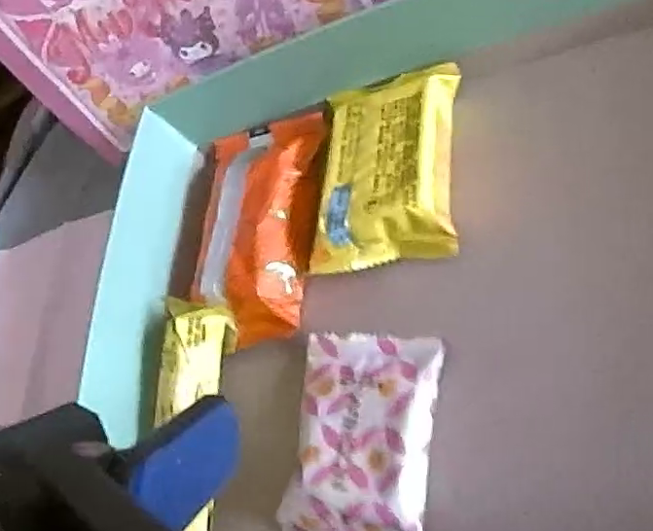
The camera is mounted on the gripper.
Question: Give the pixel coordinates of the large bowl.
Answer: not found

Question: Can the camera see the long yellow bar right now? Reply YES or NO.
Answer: YES

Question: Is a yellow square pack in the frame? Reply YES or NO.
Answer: YES

